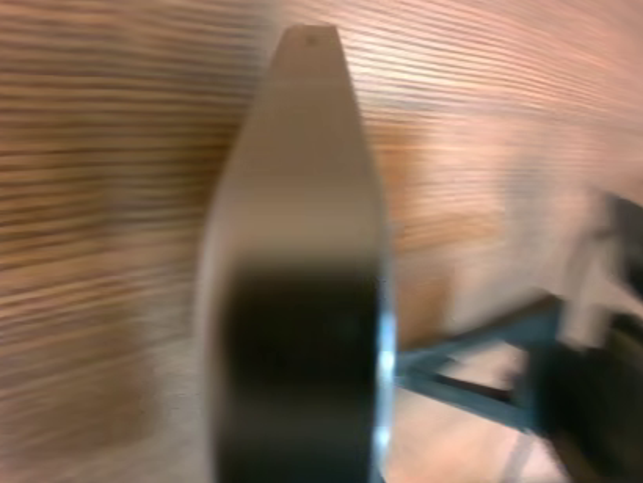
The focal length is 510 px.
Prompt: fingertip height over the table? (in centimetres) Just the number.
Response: 5.8

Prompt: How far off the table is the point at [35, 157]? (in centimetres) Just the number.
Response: 0.0

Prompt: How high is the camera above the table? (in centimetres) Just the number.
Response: 11.2

